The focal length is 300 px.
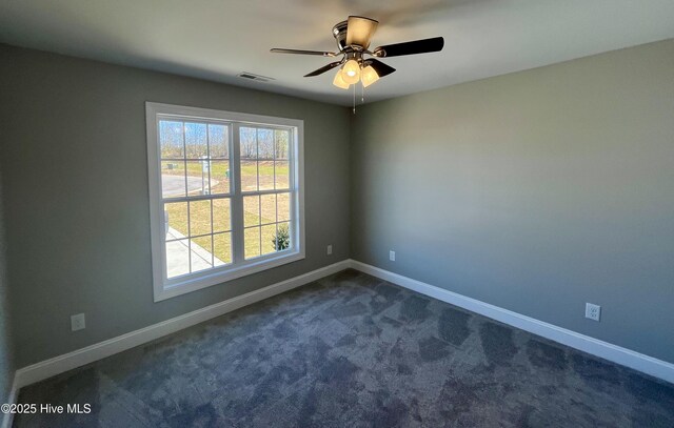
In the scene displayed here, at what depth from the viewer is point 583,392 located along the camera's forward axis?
2104 millimetres

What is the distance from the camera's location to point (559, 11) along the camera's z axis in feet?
5.57

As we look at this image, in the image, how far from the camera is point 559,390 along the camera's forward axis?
6.96 ft

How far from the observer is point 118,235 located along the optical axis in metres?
2.55

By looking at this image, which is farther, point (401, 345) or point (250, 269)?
point (250, 269)

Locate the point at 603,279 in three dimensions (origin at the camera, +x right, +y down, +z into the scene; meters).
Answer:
(2.19, 0.53, 2.47)

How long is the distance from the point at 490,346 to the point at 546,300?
702 mm

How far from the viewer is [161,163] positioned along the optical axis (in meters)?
2.80

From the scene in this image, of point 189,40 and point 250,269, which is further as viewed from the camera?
point 250,269

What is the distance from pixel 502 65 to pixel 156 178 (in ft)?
10.6

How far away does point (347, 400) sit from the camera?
6.72ft

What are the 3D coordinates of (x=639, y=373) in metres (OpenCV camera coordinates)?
(2.31, 1.22, 2.29)

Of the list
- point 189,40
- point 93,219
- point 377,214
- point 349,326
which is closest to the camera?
point 189,40

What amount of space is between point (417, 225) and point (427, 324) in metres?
1.22

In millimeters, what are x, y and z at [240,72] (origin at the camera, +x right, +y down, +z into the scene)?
(-869, -1282, 2717)

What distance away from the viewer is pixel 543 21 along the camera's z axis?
71.9 inches

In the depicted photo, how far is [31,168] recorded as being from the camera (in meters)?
2.16

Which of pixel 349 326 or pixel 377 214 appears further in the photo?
pixel 377 214

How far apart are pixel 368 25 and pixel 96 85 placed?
2.20m

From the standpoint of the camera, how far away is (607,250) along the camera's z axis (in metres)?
2.45

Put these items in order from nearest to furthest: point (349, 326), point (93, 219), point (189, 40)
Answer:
point (189, 40), point (93, 219), point (349, 326)

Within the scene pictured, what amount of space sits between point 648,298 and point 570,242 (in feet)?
2.02

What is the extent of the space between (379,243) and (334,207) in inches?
32.6
